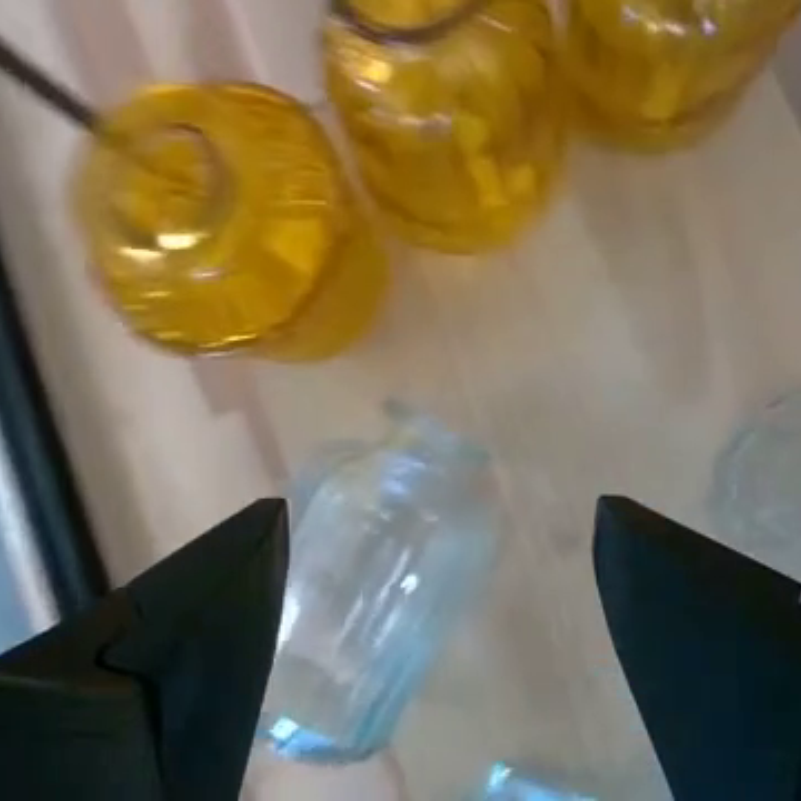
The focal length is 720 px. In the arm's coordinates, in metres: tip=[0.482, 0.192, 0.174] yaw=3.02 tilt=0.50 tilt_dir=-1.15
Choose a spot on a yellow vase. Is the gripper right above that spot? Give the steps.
Yellow vase: at (239, 263)
Where the gripper would land: (528, 494)
Gap right in the picture ≈ -0.057 m
Gap up in the picture ≈ 0.056 m
Picture right, in the arm's axes = (cos(yaw), sin(yaw)) = (cos(3.02), sin(3.02)) = (-0.993, 0.121)
Picture up, in the arm's axes = (-sin(yaw), cos(yaw)) = (-0.121, -0.993)
Move = gap right × picture right + gap up × picture up = -0.057 × (-0.993, 0.121) + 0.056 × (-0.121, -0.993) = (0.050, -0.063) m
Goal = tip + move = (0.482, 0.192) + (0.050, -0.063) = (0.532, 0.129) m
Length of the move = √(0.050² + (-0.063)²) = 0.080 m
Lined up (within 0.02 m)? 0.080 ≥ 0.02, so no
